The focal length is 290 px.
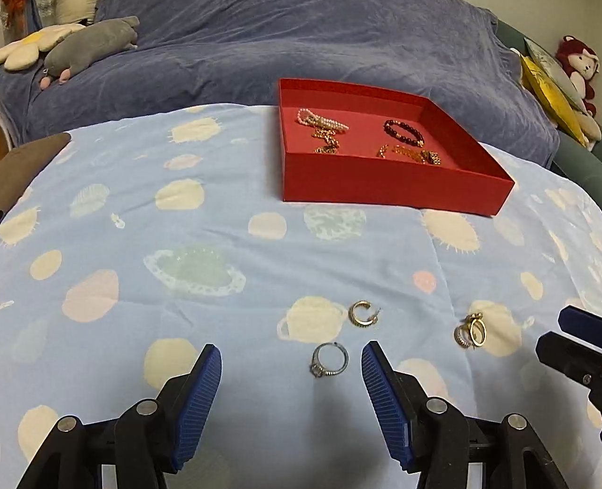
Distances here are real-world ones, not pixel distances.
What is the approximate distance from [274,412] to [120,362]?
0.094m

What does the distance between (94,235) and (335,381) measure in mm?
217

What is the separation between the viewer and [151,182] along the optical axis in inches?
9.97

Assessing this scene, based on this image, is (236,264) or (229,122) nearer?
(236,264)

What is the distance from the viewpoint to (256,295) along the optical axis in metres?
0.181

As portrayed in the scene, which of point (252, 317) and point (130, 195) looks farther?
point (130, 195)

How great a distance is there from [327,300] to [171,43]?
1.203m

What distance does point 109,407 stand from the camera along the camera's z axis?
0.116 meters

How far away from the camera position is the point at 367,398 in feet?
0.464

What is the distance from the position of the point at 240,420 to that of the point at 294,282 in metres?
0.094

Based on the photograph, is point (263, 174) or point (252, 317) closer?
point (252, 317)

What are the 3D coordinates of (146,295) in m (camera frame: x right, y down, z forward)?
(-0.101, 0.031, 0.170)

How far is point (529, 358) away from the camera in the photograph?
16.4 centimetres

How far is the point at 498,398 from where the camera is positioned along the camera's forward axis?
0.141 m

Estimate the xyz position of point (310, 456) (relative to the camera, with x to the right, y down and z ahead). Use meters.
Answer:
(0.006, 0.104, 0.117)

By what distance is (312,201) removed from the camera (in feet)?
0.822

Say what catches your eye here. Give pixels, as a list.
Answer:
- silver stone-set ring [329,359]

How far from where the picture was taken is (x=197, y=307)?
0.554ft
